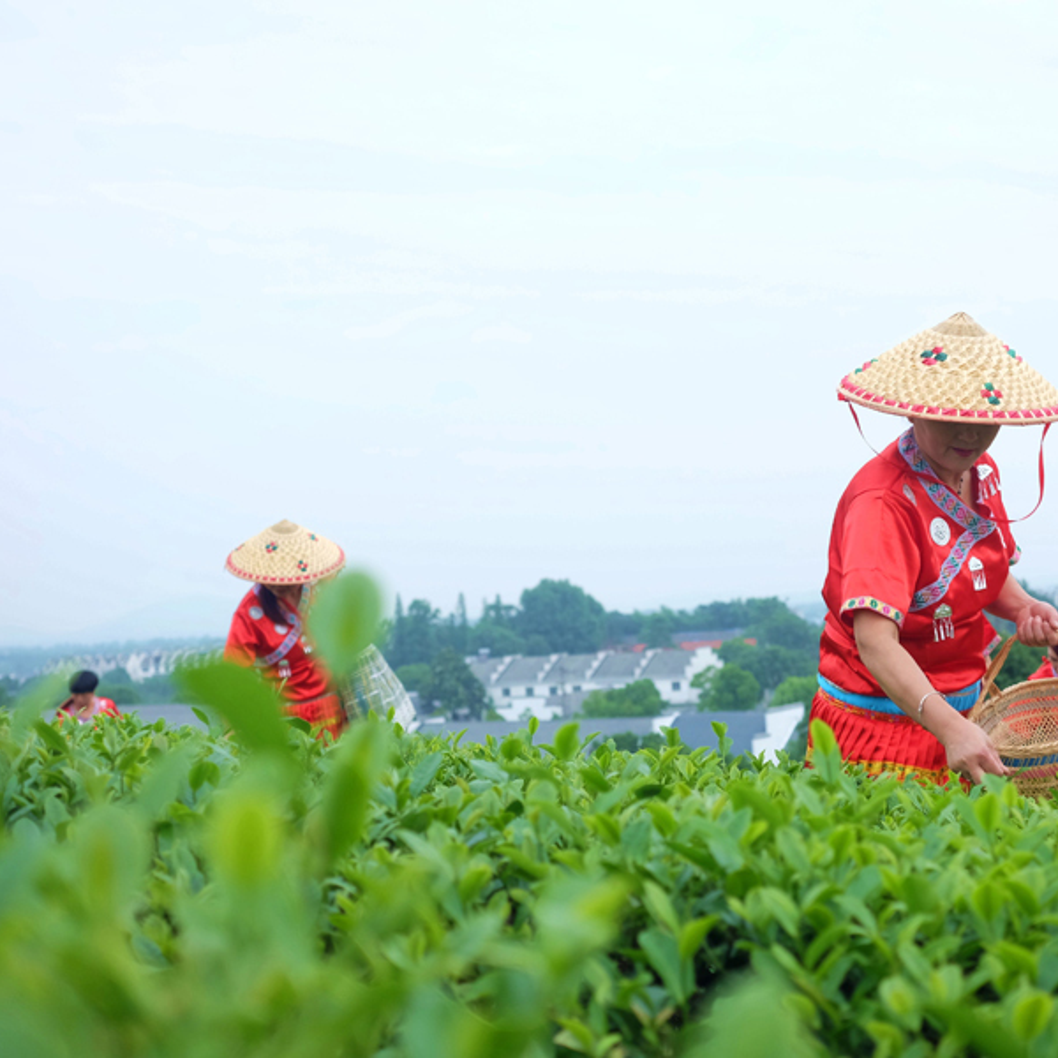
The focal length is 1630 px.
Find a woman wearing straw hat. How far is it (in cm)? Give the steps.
Position in the image: (928, 556)
Endpoints: (896, 771), (960, 312)
Size in the image = sqrt((960 - 896)**2 + (771 - 312)**2) = 463 px
Physical size ~ 90.5 cm
Depth = focal length * physical size / size in the image = 1630 * 90.5 / 463 = 318.6 cm
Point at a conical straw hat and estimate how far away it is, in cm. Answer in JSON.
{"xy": [954, 379], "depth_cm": 311.9}
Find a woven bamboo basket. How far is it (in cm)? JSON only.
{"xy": [1053, 725], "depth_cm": 351.6}
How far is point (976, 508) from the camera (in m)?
3.281
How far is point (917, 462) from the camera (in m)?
3.221
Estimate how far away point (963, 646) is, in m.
3.321
